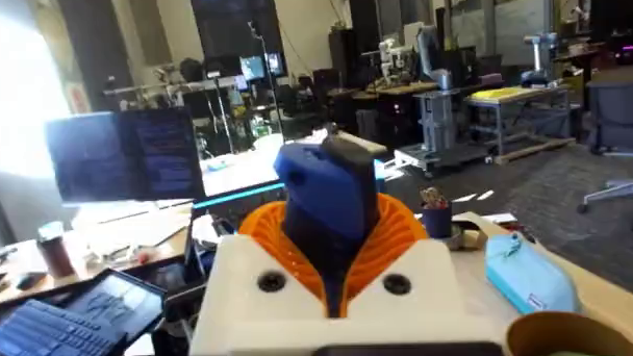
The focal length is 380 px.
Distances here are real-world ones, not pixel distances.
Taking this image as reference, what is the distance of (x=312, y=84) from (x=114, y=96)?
130.14 inches

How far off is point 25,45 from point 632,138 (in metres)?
4.34

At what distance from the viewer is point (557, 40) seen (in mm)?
5063

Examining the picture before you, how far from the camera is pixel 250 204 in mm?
3529

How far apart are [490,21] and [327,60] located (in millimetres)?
2849

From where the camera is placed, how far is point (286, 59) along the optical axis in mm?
6864

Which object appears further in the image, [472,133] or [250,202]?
[472,133]

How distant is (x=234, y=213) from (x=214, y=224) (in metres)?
0.24

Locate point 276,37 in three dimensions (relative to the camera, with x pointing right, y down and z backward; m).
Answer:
(-0.689, -2.416, -6.563)

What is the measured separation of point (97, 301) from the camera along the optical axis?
3.284ft

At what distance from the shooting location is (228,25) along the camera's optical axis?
20.465 ft

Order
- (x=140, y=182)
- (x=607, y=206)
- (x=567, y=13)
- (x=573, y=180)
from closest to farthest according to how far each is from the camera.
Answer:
1. (x=140, y=182)
2. (x=607, y=206)
3. (x=573, y=180)
4. (x=567, y=13)

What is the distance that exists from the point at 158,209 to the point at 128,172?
504mm

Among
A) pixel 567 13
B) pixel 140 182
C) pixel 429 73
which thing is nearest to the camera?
pixel 140 182

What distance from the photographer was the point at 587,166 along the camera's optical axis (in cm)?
397.6

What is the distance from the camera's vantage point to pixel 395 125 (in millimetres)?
5947

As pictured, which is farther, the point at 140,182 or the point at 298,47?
the point at 298,47

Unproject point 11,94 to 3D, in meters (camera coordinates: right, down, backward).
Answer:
(-2.331, -0.643, -2.952)

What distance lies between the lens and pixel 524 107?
5.29 metres

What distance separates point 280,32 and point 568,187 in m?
5.09

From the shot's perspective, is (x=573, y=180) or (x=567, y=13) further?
(x=567, y=13)

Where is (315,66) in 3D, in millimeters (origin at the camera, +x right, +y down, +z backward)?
(-9, -2072, -7036)

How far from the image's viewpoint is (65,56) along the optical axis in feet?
10.41
